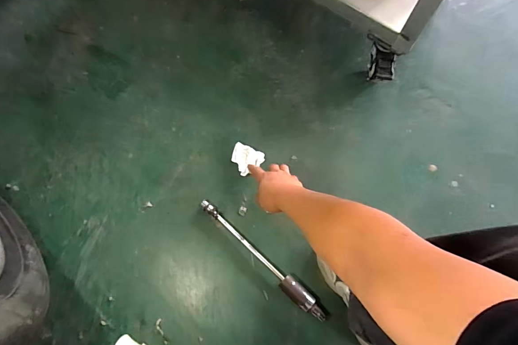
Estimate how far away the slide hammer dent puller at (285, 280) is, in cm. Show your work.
Endpoints: (200, 204), (327, 319)
Real size ≈ 38.5 cm
Apparent size = √((327 − 200)² + (319 − 204)²) = 171 px
Focal length ≈ 320 px
Depth = focal length × real size ÷ apparent size = 320 × 38.5 ÷ 171 = 72.0 cm
